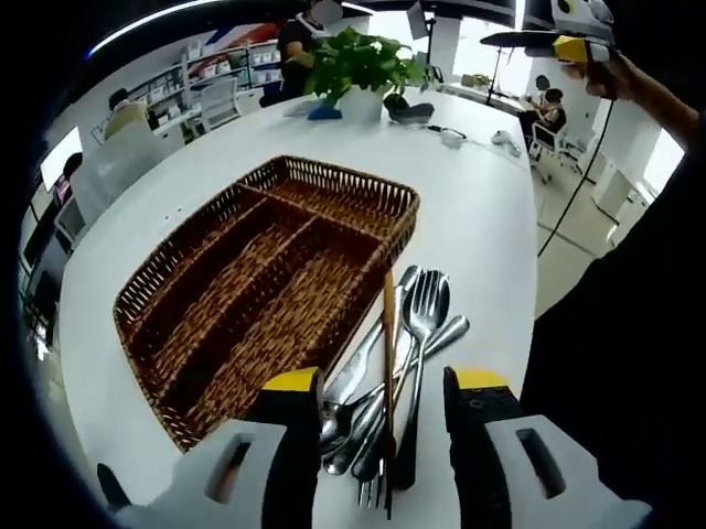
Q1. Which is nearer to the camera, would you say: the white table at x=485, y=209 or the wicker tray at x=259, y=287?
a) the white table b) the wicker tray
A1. b

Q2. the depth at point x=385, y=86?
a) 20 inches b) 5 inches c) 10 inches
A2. a

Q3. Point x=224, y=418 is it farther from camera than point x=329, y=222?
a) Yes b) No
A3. b

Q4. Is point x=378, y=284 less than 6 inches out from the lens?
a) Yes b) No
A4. b

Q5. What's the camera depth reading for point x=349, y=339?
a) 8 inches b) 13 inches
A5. a

